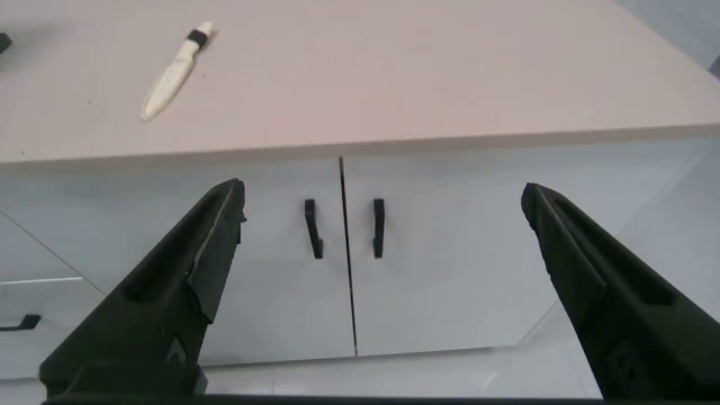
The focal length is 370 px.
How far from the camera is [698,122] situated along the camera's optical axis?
15.40 inches

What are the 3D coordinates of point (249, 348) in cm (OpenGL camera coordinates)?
(-22.6, -30.3, -76.1)

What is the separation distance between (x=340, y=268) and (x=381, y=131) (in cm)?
24.3

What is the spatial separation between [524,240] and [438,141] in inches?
9.48

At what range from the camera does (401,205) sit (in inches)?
17.94

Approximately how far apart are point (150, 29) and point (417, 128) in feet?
1.437

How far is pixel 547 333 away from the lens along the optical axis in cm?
88.2

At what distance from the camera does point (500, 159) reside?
0.407 m

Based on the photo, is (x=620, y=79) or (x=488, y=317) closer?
(x=620, y=79)

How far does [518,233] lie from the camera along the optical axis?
0.511 metres

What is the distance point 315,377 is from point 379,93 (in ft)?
2.222

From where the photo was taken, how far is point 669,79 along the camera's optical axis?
1.448 feet

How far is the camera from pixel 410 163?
405 millimetres

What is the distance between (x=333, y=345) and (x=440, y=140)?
0.560m

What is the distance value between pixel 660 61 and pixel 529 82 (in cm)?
19.0

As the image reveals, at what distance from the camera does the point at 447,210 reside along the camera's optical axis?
0.467 m

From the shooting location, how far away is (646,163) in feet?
1.410

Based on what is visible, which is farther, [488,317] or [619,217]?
[488,317]

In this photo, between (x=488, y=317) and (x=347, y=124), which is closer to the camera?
(x=347, y=124)

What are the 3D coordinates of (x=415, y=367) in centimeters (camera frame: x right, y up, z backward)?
(13.3, -38.0, -84.3)

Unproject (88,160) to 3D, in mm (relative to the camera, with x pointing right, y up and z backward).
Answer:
(-277, 43, -374)
